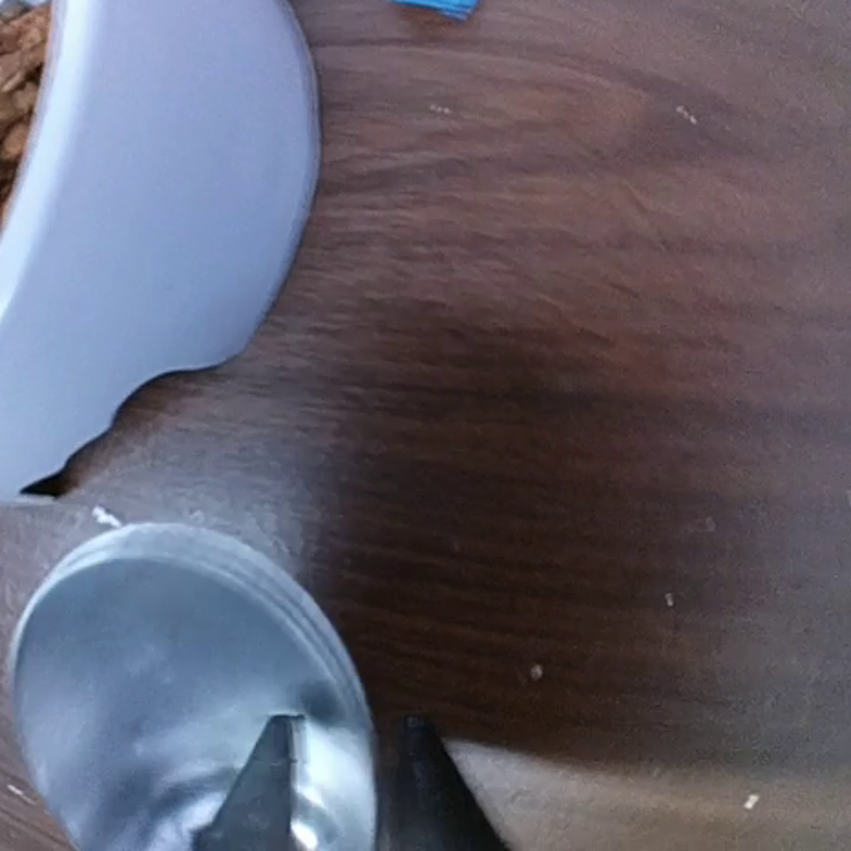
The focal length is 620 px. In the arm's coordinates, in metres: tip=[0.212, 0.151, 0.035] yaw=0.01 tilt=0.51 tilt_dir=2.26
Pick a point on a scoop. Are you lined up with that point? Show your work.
Scoop: pixel (156, 678)
Spot straight below the gripper: (390, 674)
Gap right in the picture ≈ -0.026 m
Gap up in the picture ≈ 0.013 m
Picture right, in the arm's axes = (cos(yaw), sin(yaw)) = (cos(0.01), sin(0.01)) = (1.000, 0.010)
Picture up, in the arm's axes = (-sin(yaw), cos(yaw)) = (-0.010, 1.000)
Move = gap right · picture right + gap up · picture up = -0.026 · (1.000, 0.010) + 0.013 · (-0.010, 1.000) = (-0.026, 0.013) m
New position = tip + move = (0.212, 0.151) + (-0.026, 0.013) = (0.186, 0.164) m
Length of the move = √((-0.026)² + 0.013²) = 0.029 m
Lined up (within 0.02 m)? 0.029 ≥ 0.02, so no
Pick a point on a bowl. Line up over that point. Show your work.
Bowl: pixel (192, 194)
Spot straight below the gripper: (390, 674)
Gap right in the picture ≈ -0.022 m
Gap up in the picture ≈ 0.088 m
Picture right, in the arm's axes = (cos(yaw), sin(yaw)) = (cos(0.01), sin(0.01)) = (1.000, 0.010)
Picture up, in the arm's axes = (-sin(yaw), cos(yaw)) = (-0.010, 1.000)
Move = gap right · picture right + gap up · picture up = -0.022 · (1.000, 0.010) + 0.088 · (-0.010, 1.000) = (-0.023, 0.088) m
New position = tip + move = (0.212, 0.151) + (-0.023, 0.088) = (0.189, 0.239) m
Length of the move = √((-0.023)² + 0.088²) = 0.091 m
Lined up to begin with (within 0.02 m)? 0.091 ≥ 0.02, so no
